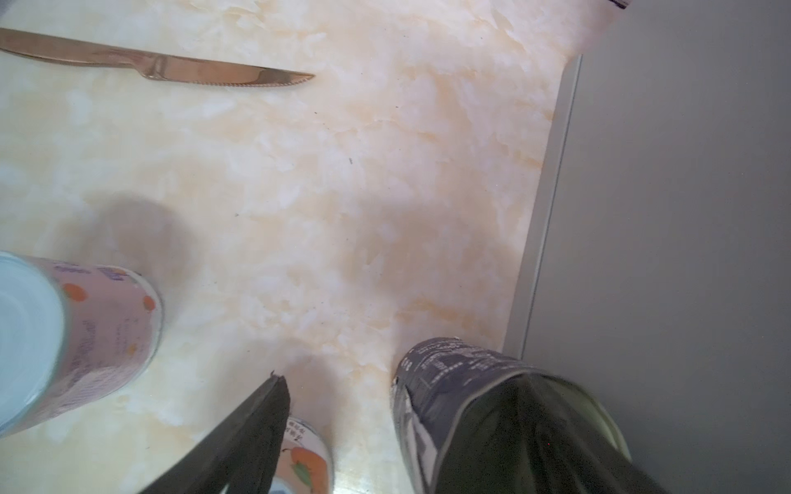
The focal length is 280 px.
Q1. From the jaws, how far left or right is the pink-labelled tin seen at (99,325) in centimeters?
A1. left: 14.2 centimeters

Q2. Report the horizontal and vertical correction that brings the gripper in line with the copper-coloured serrated knife seen at (158,64). In centimeters, please.
A2. left: 17.4 centimeters and up: 10.2 centimeters

Q3. If the hand keeps moving straight where it points, how far until the fingertips are level with the copper-coloured serrated knife seen at (158,64) in centimeters?
A3. 17.4 centimeters

Q4. Is the gripper going to be short of the pink-labelled tin seen at (99,325) even after moving 9 centimeters in the direction it points?
A4. no

